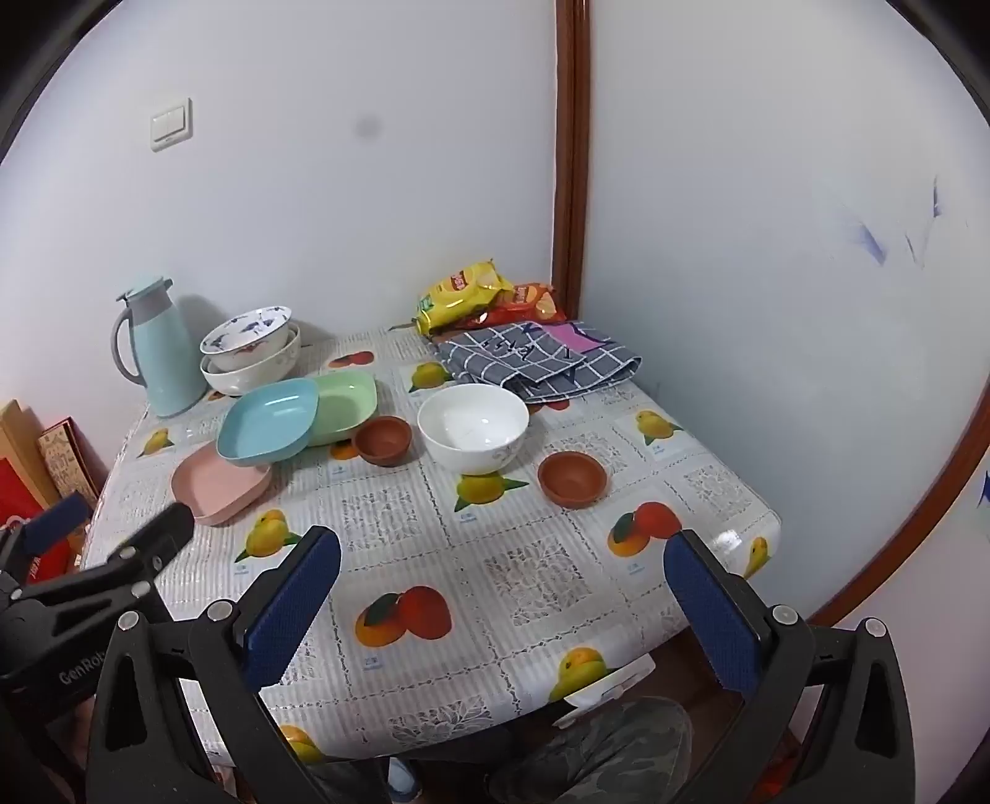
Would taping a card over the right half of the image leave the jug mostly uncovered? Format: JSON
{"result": "yes"}
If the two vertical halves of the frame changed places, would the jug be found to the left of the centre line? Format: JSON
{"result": "no"}
